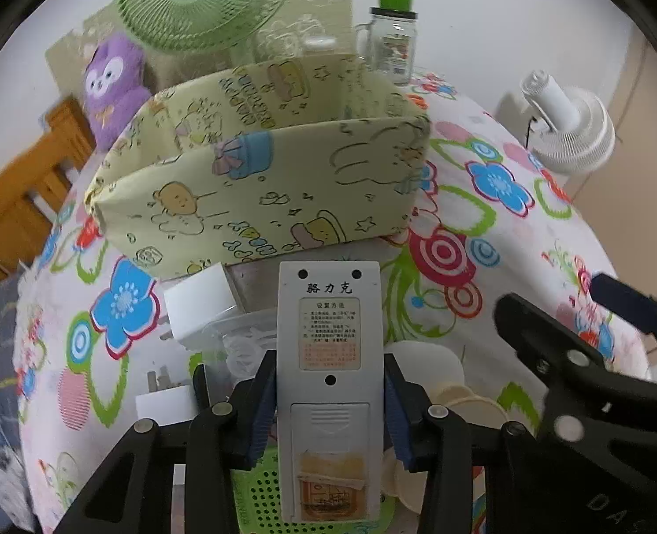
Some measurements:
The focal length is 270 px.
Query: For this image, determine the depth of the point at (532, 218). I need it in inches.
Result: 8.4
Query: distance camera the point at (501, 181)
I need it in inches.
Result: 9.4
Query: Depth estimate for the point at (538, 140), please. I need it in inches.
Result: 18.9
